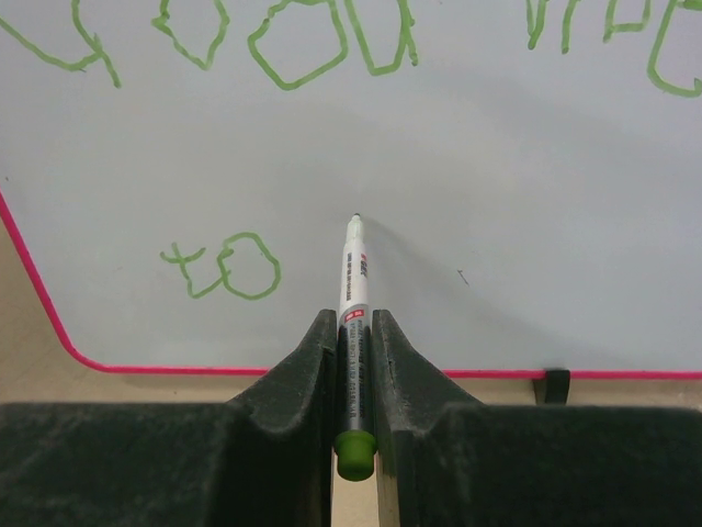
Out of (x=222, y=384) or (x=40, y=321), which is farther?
(x=40, y=321)

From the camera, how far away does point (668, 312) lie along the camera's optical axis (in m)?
0.24

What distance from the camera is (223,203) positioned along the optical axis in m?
0.23

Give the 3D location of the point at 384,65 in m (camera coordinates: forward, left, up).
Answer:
(0.194, -0.014, 0.080)

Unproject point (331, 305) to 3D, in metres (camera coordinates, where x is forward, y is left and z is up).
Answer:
(0.258, 0.010, -0.023)

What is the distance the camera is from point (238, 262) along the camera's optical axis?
9.82 inches

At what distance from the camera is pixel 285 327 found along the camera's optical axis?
0.880 ft

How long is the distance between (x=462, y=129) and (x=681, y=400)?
225mm

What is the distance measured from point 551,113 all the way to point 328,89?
0.09 meters

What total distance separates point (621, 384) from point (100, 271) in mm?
314

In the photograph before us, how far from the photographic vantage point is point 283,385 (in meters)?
0.09

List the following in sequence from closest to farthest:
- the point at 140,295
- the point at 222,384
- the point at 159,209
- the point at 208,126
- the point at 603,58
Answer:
1. the point at 603,58
2. the point at 208,126
3. the point at 159,209
4. the point at 140,295
5. the point at 222,384

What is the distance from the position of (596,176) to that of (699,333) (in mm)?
116

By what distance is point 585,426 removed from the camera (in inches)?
1.27

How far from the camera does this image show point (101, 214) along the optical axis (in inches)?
9.52

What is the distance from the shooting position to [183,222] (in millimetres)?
240

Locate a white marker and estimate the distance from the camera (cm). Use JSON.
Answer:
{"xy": [352, 276], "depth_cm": 16.9}

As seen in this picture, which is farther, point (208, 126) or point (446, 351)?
point (446, 351)
